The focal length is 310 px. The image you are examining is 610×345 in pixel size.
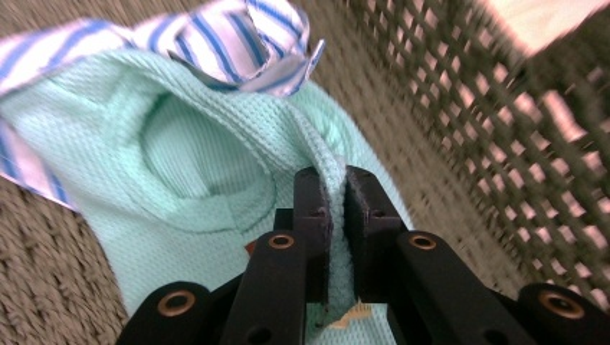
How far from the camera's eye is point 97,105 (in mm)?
110

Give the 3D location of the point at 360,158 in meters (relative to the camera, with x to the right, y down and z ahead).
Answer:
(0.024, -0.006, 0.138)

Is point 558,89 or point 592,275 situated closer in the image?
point 558,89

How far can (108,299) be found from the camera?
13.3 centimetres

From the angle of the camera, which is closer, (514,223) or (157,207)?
(157,207)

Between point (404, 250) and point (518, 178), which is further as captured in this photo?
point (518, 178)

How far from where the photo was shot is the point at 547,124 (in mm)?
108

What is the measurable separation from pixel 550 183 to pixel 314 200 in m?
0.099

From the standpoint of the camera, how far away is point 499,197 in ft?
0.486

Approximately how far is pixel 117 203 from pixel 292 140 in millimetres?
71

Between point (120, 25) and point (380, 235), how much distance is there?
17.1 cm

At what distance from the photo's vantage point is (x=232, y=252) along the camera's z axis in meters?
0.127

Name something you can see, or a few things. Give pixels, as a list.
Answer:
- striped cloth [216, 36]

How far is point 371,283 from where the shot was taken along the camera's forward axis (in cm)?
8.0

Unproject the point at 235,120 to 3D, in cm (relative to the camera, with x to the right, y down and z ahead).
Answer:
(-2.3, -1.7, 10.2)

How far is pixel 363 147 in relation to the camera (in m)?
0.144

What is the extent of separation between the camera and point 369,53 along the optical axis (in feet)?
0.575

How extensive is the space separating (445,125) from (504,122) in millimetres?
34
